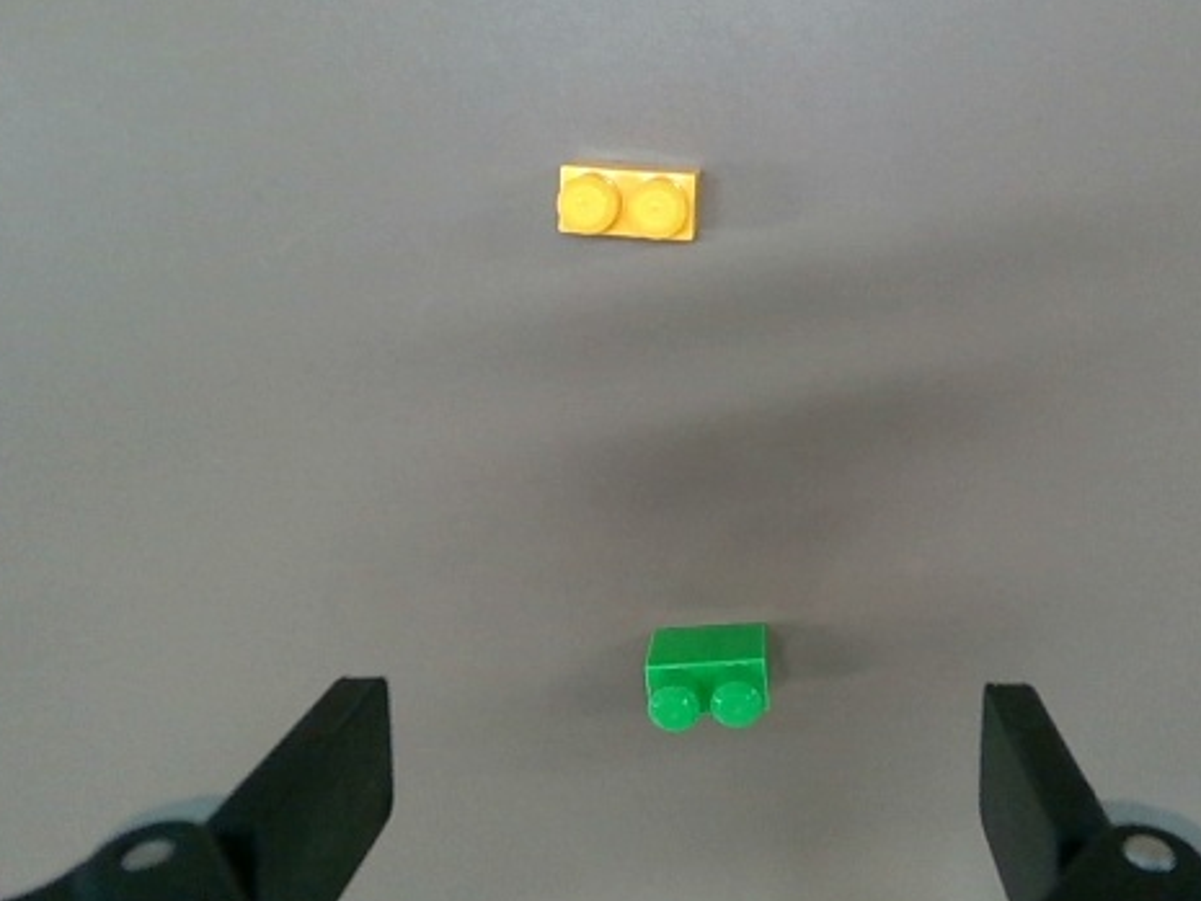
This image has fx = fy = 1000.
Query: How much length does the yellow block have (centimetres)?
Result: 6.2 cm
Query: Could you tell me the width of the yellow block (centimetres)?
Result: 3.1 cm
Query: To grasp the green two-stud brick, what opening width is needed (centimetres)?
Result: 6.2 cm
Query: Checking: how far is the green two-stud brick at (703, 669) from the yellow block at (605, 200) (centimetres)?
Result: 24.6 cm
